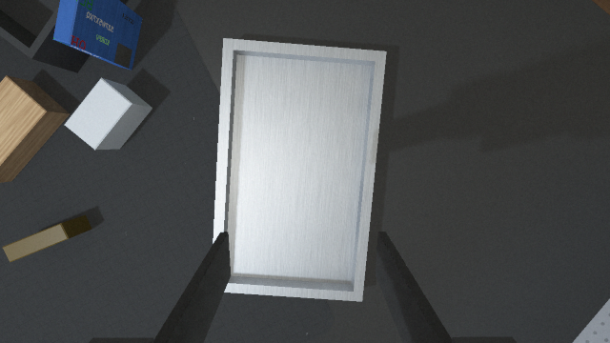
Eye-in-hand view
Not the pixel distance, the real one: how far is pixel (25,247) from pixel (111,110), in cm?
14.0
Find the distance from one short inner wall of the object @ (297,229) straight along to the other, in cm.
19.9
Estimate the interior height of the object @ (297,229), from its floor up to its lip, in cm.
1.5
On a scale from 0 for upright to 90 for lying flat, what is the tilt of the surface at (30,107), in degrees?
89
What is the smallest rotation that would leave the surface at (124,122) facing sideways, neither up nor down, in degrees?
0
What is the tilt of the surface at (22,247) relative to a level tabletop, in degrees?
0
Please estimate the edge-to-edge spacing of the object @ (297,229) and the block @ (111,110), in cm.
6.6
